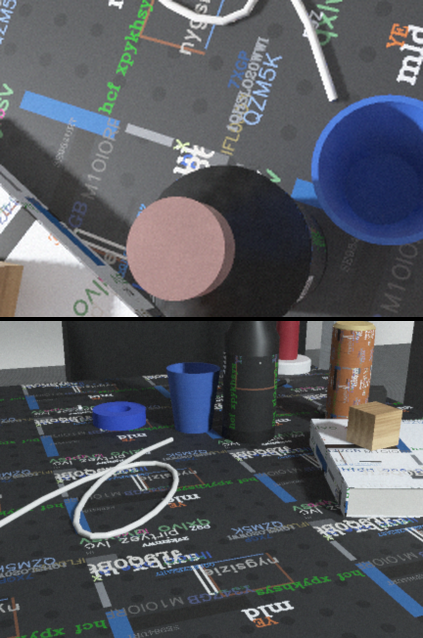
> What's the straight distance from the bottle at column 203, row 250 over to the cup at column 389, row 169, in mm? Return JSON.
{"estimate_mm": 191}
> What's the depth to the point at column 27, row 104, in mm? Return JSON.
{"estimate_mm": 392}
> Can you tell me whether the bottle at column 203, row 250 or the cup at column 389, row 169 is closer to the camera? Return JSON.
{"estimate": "bottle"}
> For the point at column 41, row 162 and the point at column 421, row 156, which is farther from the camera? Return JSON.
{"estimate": "point at column 41, row 162"}
